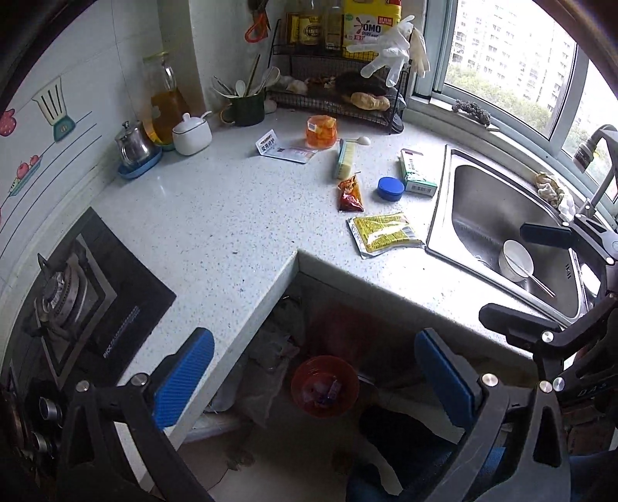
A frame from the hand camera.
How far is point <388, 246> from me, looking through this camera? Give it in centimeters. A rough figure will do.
Close to 31 centimeters.
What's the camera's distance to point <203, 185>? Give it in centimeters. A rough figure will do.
Close to 39 centimeters.
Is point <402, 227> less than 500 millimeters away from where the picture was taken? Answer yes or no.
Yes.
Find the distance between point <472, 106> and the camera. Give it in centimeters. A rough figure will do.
About 45 centimeters.
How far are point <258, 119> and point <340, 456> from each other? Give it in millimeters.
Roughly 1229 millimeters.
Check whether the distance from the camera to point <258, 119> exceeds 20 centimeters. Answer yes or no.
Yes.
